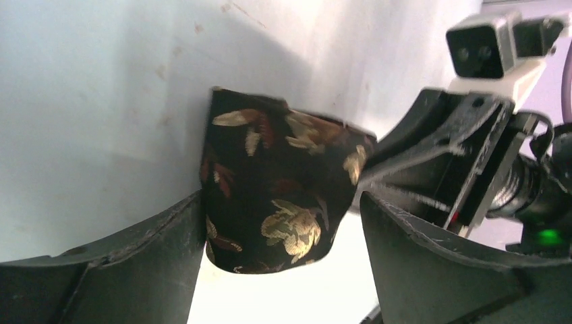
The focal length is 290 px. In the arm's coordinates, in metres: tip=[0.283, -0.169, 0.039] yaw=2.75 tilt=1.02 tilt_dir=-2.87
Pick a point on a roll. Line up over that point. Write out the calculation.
Roll: at (276, 190)
Going straight down, the gripper lands at: (283, 197)
Error right in the image ~ -0.016 m
Error up in the image ~ 0.012 m
Image right, in the arm's axes = (cos(yaw), sin(yaw)) = (cos(2.75), sin(2.75)) = (-0.924, 0.382)
Image up, in the arm's axes = (-sin(yaw), cos(yaw)) = (-0.382, -0.924)
Move = error right * image right + error up * image up = -0.016 * (-0.924, 0.382) + 0.012 * (-0.382, -0.924) = (0.010, -0.017) m
Goal = tip + move = (0.283, -0.169) + (0.010, -0.017) = (0.293, -0.186) m
Length of the move = sqrt(0.010**2 + (-0.017)**2) = 0.01972 m
Lined up to begin with (within 0.02 m)? 0.01972 < 0.02, so yes
